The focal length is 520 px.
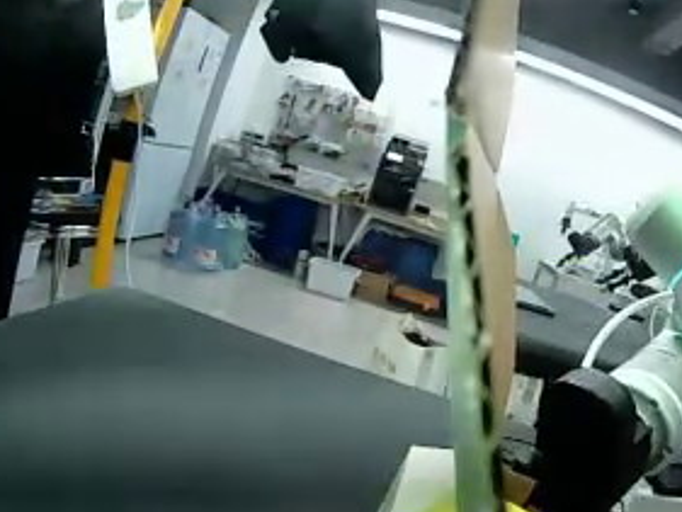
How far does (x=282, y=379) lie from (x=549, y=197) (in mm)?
4365

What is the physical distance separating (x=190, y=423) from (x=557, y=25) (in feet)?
15.267

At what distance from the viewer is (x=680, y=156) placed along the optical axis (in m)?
4.180

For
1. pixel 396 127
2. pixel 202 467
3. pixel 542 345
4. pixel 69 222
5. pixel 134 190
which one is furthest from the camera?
pixel 396 127

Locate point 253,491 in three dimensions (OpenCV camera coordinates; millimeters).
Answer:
(-79, 183, 379)

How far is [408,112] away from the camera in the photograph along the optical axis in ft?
15.372

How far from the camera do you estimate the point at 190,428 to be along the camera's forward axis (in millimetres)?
446

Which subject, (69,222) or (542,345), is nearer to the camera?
(542,345)

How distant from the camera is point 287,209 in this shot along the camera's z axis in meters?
4.476

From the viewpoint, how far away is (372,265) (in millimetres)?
4469

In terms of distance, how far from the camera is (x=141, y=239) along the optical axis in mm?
4173

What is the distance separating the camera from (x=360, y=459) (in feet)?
1.533

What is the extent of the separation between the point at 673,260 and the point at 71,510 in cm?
54.3

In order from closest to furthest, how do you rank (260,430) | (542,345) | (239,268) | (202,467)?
(202,467) → (260,430) → (542,345) → (239,268)

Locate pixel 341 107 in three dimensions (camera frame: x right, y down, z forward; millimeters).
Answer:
(-48, -1424, 4839)

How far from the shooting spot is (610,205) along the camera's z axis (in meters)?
4.331

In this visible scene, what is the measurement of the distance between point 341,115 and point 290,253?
4.693 feet

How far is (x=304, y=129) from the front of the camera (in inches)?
193.81

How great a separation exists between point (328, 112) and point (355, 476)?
470.8cm

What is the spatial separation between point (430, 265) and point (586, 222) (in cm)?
150.9

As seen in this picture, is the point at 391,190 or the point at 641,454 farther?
the point at 391,190

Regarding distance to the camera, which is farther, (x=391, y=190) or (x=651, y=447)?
(x=391, y=190)

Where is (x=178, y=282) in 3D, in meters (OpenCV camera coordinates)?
(-1.132, 0.156, 3.422)
